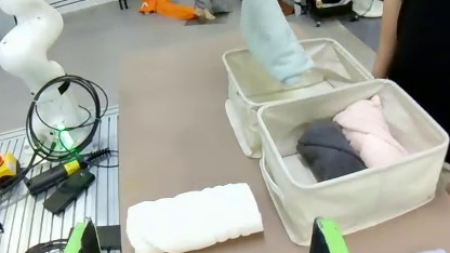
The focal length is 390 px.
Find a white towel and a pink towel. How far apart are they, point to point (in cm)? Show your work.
White towel: at (193, 221), depth ≈ 60.3 cm
Pink towel: at (364, 123), depth ≈ 69.5 cm
Difference in the image plane ≈ 34.9 cm
Depth difference = 69.5 - 60.3 = 9.2 cm
Distance = sqrt(difference in the image plane^2 + depth difference^2) = sqrt(34.9^2 + 9.2^2) = 36.1 cm
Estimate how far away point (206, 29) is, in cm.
344.9
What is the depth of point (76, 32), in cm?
388.0
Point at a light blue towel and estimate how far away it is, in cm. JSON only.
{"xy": [275, 45], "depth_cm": 71.0}
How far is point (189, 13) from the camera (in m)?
3.678
